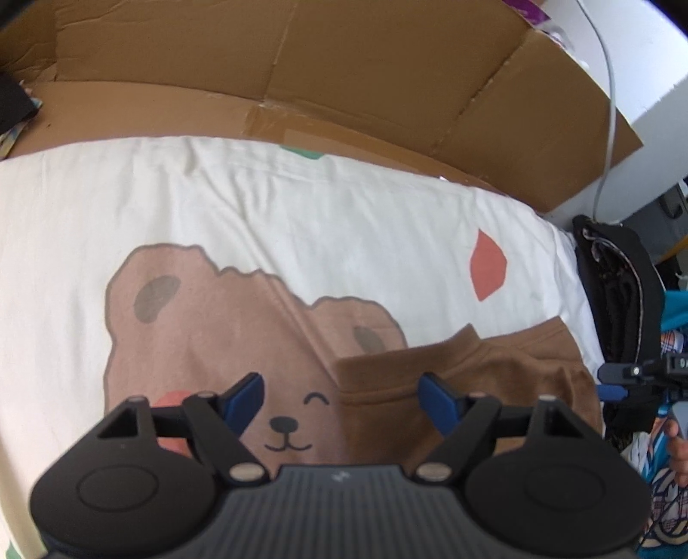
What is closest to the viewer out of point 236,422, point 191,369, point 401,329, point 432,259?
point 236,422

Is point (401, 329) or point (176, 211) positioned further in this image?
point (401, 329)

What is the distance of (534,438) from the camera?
63 millimetres

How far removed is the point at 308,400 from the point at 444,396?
0.10 m

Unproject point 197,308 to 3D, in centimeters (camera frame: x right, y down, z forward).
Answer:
(-8.9, 0.4, 18.0)

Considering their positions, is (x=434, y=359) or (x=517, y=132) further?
(x=517, y=132)

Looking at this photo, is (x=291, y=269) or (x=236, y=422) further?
(x=291, y=269)

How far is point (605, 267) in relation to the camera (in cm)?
33.1

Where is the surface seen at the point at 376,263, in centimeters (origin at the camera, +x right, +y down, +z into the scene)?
(2.6, -3.0, 24.6)

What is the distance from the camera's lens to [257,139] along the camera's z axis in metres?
0.27

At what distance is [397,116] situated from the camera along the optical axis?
1.025ft

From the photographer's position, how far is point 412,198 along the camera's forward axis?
292 mm

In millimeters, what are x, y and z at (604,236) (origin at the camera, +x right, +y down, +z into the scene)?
(360, -91, 320)

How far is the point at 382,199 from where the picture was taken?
276 millimetres

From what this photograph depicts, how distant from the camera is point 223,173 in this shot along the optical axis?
0.22 meters

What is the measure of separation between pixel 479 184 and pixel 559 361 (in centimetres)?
25.8

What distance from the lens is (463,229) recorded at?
12.06 inches

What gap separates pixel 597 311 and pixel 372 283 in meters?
0.36

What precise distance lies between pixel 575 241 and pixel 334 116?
1.411ft

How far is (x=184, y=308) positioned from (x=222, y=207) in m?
0.08

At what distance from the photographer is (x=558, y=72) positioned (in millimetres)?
209

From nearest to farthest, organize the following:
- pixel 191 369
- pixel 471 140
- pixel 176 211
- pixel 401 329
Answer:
pixel 191 369 < pixel 176 211 < pixel 401 329 < pixel 471 140

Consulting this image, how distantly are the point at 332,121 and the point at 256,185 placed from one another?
0.516 feet
